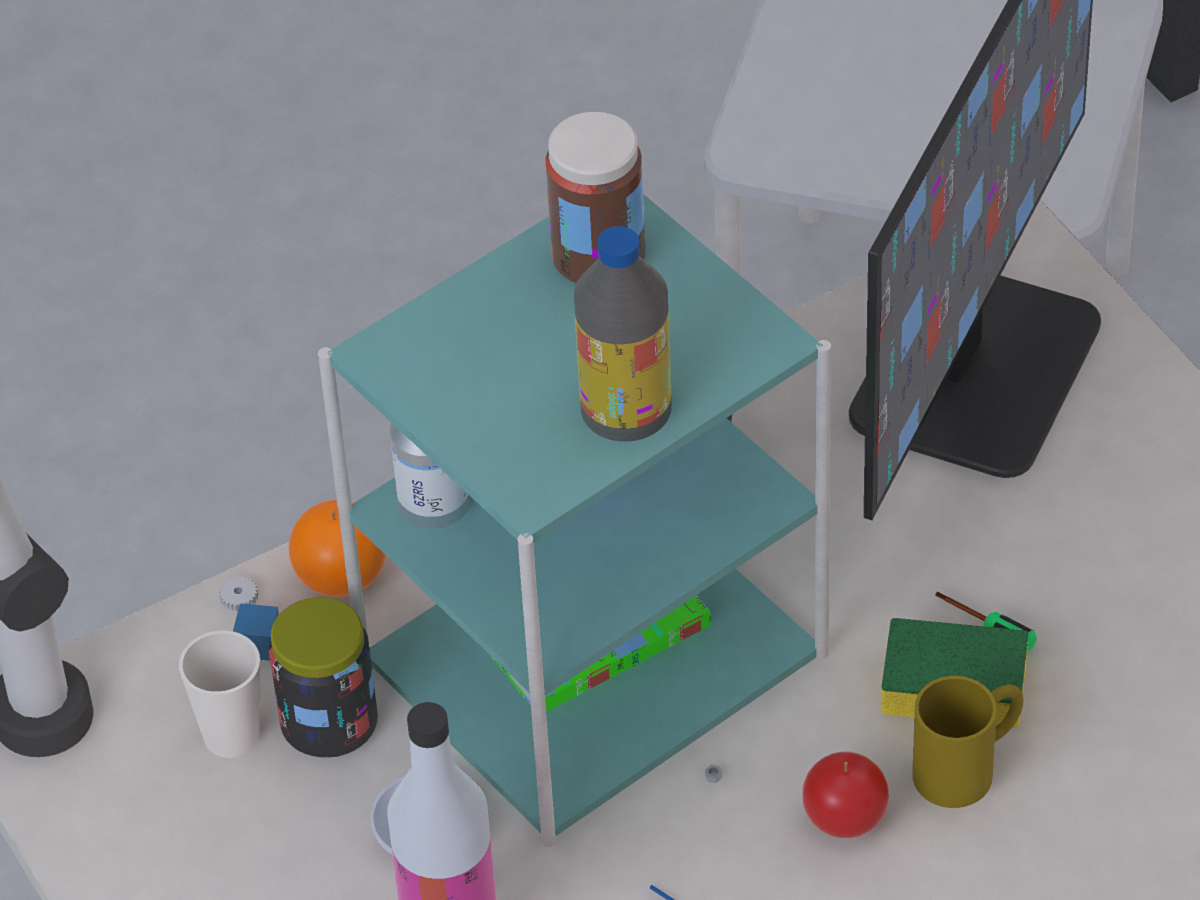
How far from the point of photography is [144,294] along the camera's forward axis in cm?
505.9

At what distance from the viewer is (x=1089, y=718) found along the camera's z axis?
3.434m

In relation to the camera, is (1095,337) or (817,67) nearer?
(1095,337)

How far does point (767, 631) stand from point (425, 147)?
1829 millimetres

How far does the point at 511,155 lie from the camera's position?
519.2 centimetres

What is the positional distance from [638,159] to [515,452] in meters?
0.246

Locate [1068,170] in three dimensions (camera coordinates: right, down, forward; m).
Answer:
(0.505, -0.301, 4.497)

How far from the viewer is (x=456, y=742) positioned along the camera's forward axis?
3.428 meters

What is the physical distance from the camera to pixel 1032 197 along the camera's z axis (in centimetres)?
367.7

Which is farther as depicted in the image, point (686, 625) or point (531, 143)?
point (531, 143)

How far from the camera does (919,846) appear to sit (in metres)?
3.356

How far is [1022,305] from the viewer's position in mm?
3726

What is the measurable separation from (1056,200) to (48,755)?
148.8 cm

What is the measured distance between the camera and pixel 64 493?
4.855 meters

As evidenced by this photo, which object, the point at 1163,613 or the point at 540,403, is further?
the point at 1163,613

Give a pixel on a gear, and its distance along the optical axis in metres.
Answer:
(235, 588), 3.548 metres

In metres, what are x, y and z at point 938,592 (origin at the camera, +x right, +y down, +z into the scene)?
(0.285, 0.120, 3.511)

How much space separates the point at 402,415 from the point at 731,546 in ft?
1.018

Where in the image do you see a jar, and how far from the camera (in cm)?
(592, 187), 316.3 cm
